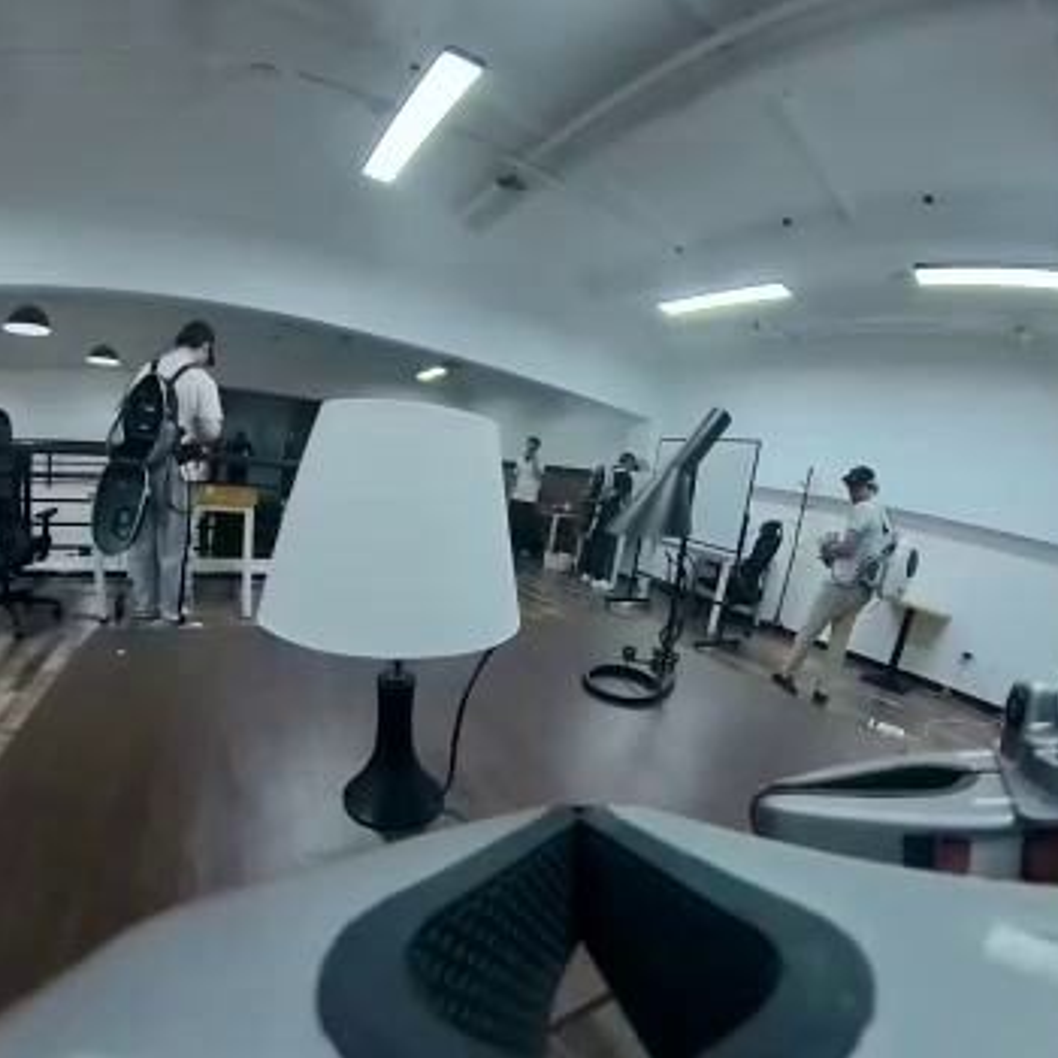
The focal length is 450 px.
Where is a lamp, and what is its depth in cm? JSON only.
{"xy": [391, 533], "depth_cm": 29.2}
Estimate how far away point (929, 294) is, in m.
2.64
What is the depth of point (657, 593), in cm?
477.7
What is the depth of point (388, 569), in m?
0.29
